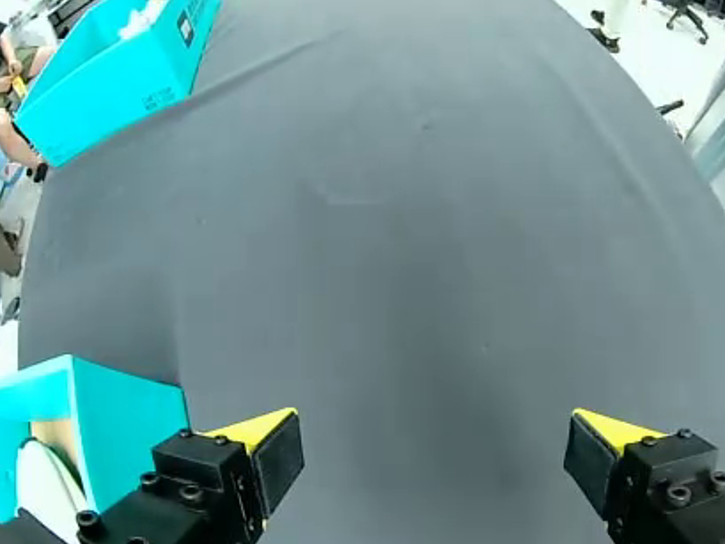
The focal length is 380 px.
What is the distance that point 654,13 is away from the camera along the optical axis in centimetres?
179.6

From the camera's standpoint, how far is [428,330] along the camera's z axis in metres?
0.30

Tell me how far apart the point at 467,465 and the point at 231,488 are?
0.24 meters

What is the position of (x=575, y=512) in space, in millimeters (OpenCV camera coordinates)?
(164, 203, 225)

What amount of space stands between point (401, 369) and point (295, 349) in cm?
9.1

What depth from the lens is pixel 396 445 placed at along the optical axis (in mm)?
271

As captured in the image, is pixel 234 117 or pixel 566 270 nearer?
pixel 566 270

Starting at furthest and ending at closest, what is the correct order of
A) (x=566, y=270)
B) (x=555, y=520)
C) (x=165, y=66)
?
(x=165, y=66)
(x=566, y=270)
(x=555, y=520)

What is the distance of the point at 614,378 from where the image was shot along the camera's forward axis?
264mm

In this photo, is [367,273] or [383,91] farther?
[383,91]

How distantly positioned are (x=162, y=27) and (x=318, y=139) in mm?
292

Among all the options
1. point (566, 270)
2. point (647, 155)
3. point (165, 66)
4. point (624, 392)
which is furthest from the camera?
point (165, 66)

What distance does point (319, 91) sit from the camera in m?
0.43

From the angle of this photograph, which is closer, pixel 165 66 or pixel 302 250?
pixel 302 250

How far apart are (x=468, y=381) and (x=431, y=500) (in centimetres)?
10.3

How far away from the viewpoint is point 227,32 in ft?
1.77

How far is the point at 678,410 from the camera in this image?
9.40 inches

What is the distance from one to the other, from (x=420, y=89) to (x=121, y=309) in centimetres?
43.1

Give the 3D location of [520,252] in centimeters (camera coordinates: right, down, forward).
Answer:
(14.3, -1.8, 32.1)

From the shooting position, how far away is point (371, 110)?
1.346 feet

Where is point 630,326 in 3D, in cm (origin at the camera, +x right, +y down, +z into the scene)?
(24.3, 5.2, 27.8)

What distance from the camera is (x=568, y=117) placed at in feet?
1.25

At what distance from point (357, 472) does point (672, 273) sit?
0.36 metres
